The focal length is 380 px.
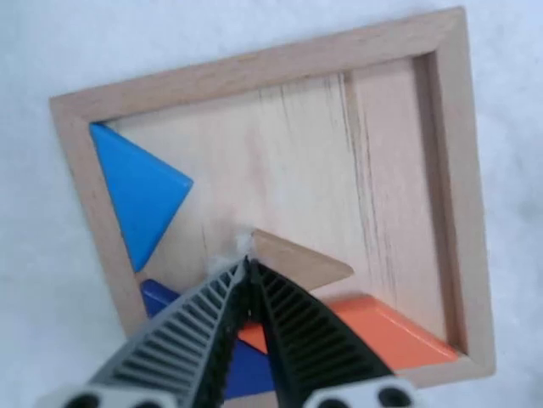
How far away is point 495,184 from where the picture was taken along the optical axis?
11.4cm

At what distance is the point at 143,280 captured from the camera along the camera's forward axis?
0.118 metres

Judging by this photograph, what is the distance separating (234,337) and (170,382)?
0.095ft

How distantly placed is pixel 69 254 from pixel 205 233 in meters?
0.045

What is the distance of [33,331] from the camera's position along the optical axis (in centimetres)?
13.1

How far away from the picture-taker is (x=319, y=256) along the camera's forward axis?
0.118m

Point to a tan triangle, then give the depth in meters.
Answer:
(298, 258), 0.119 meters

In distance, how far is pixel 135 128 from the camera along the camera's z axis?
109 mm

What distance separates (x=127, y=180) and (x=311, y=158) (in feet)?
0.173

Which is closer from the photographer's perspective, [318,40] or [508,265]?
[318,40]

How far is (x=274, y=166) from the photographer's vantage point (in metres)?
0.111

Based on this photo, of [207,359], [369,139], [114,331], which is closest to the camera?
[207,359]

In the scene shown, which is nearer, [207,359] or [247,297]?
[207,359]

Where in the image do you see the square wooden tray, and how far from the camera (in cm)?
[255, 65], 10.1 cm

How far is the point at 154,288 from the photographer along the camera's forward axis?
0.382 ft

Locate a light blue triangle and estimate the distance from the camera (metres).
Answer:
[136, 191], 0.110 metres

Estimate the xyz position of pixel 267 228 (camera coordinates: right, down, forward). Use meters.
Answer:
(0.002, 0.009, 0.117)

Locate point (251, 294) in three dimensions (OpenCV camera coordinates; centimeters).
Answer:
(-0.3, 2.9, 11.9)

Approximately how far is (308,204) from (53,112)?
7.5 cm

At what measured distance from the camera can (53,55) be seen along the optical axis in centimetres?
10.8
